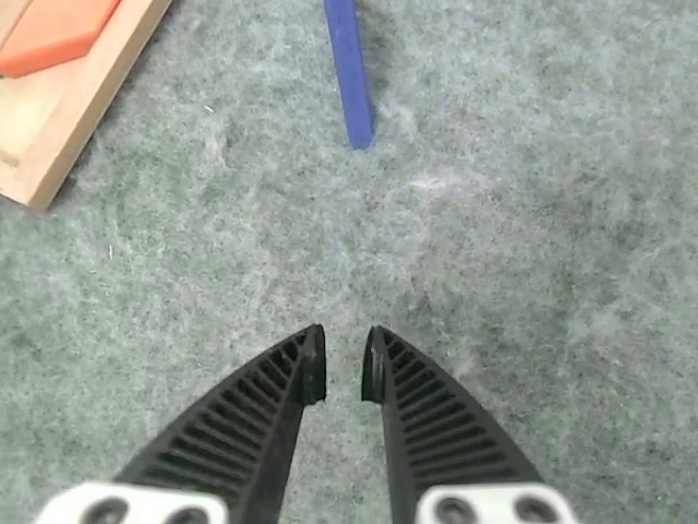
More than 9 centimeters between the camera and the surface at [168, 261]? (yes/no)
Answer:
Yes
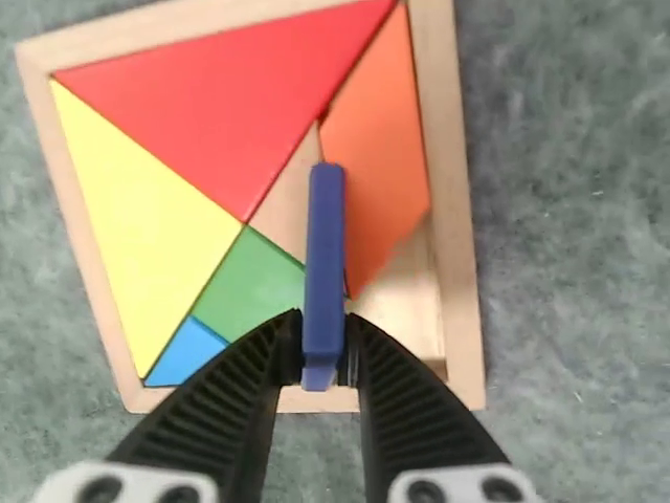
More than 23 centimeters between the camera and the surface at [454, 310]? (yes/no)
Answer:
No
